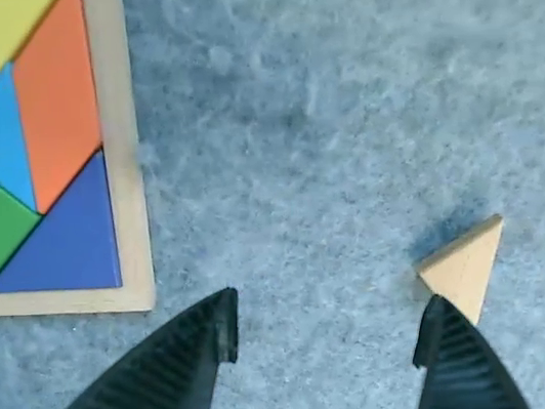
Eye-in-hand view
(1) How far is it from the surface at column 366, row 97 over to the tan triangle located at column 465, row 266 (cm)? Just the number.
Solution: 6.8
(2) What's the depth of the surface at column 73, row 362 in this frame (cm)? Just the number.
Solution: 18.1
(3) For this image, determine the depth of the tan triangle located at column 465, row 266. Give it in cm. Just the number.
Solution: 16.1
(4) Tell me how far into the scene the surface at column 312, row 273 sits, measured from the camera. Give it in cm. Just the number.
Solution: 17.3
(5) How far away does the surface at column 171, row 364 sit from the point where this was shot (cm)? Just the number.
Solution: 9.6
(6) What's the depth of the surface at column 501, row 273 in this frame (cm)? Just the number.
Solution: 17.4
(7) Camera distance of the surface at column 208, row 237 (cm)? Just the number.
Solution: 16.9
